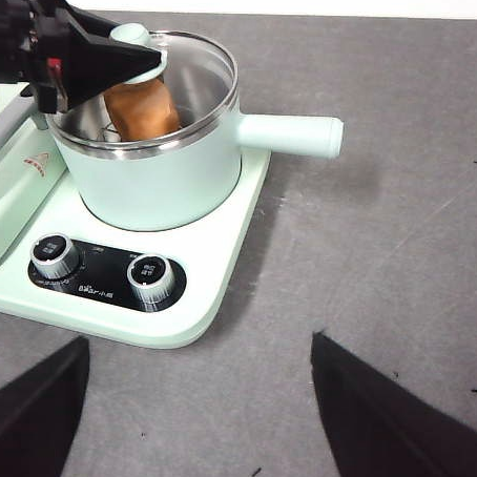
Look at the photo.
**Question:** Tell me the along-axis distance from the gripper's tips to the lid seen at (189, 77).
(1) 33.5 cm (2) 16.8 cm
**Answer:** 1

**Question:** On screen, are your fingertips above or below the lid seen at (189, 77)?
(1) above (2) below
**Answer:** 2

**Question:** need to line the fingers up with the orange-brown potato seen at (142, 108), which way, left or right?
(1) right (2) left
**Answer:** 2

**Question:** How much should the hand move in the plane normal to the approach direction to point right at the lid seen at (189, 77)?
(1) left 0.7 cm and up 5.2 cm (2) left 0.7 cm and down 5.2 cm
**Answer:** 1

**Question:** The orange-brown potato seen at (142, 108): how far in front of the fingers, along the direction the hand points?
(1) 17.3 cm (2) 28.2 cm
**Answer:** 2

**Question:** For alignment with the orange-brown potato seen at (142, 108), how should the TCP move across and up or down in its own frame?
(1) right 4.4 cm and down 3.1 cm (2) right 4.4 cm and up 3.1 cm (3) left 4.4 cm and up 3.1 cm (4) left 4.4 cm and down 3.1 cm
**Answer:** 3

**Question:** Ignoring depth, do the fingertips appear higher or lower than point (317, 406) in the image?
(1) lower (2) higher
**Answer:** 2

